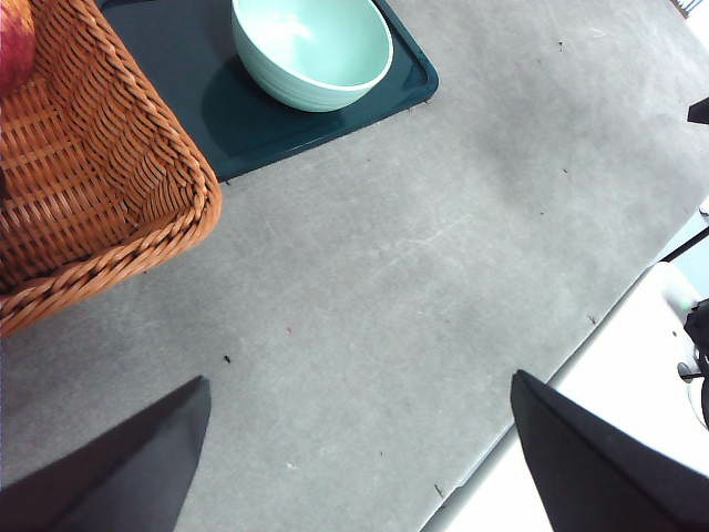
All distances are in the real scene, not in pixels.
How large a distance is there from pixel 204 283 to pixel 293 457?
0.118 m

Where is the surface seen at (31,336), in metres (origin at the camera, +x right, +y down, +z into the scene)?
(-0.172, 0.036, 0.263)

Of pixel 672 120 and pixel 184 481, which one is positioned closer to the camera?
pixel 184 481

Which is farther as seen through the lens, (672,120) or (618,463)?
(672,120)

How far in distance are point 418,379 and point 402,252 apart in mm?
98

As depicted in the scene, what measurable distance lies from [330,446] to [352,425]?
0.78 inches

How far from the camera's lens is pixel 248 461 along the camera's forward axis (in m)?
0.285

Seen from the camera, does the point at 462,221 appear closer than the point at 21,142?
No

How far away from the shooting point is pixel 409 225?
15.82 inches

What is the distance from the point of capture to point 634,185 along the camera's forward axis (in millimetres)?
562

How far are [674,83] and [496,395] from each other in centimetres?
58.7

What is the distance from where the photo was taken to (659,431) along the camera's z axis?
43.3cm

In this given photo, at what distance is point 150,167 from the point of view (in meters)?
0.282

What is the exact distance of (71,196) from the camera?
29.0 cm

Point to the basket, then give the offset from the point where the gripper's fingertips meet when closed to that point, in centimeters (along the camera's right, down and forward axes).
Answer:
(99, 187), offset (-15.7, -7.6, 17.6)

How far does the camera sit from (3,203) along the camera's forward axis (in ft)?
0.888

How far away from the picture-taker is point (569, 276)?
460mm

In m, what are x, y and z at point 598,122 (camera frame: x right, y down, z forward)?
(0.271, -0.165, 0.581)
